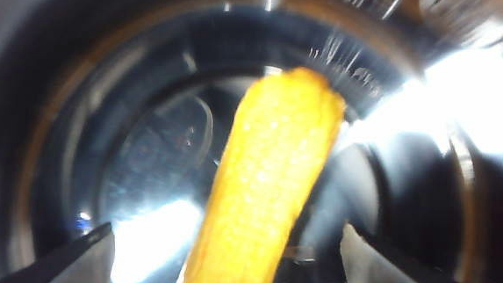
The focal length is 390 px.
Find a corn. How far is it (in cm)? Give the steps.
Position in the image: (262, 210)
Endpoints: (206, 209), (288, 237)
Size in the image = sqrt((288 - 206)**2 + (237 - 209)**2) = 87 px
True size ~ 3.0 cm
Depth = focal length * true size / size in the image = 390 * 3.0 / 87 = 13.4 cm
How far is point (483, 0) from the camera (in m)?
0.115
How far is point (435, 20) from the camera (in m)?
0.132
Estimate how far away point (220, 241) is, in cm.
13.3
